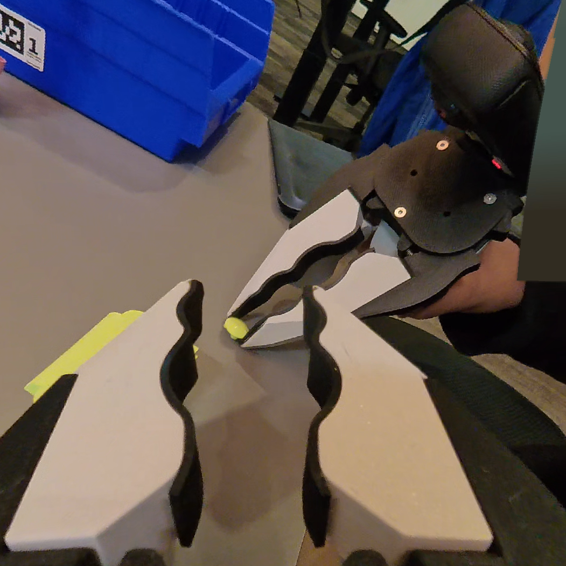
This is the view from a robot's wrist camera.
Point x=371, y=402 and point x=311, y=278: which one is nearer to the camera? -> point x=371, y=402
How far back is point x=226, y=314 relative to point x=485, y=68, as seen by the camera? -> about 11.3 cm
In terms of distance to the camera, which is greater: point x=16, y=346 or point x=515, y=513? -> point x=16, y=346
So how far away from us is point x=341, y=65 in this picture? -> about 239.9 cm
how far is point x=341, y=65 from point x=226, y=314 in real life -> about 242.0 cm
